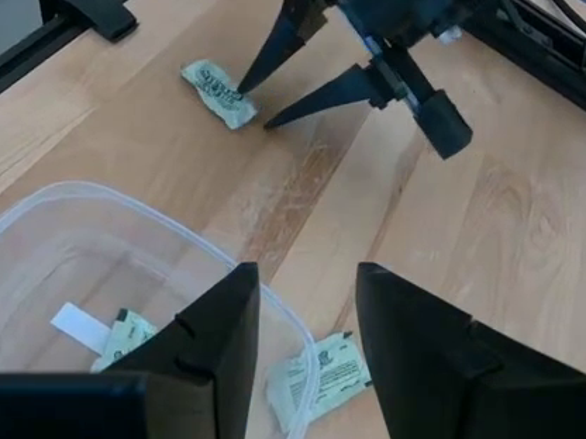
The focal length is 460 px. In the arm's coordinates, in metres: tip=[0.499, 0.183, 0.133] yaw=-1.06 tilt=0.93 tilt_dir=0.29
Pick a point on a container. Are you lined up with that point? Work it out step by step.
Container: at (82, 248)
Spot straight below the gripper: (208, 376)
Error right in the picture ≈ -0.066 m
Error up in the picture ≈ 0.056 m
Picture right, in the arm's axes = (cos(yaw), sin(yaw)) = (cos(-1.06), sin(-1.06)) = (0.489, -0.872)
Picture up, in the arm's axes = (-sin(yaw), cos(yaw)) = (0.872, 0.489)
Move = error right × picture right + error up × picture up = -0.066 × (0.489, -0.872) + 0.056 × (0.872, 0.489) = (0.017, 0.085) m
Goal = tip + move = (0.499, 0.183) + (0.017, 0.085) = (0.516, 0.268) m
Distance to move = √(0.017² + 0.085²) = 0.087 m
Lined up (within 0.02 m)? 0.087 ≥ 0.02, so no
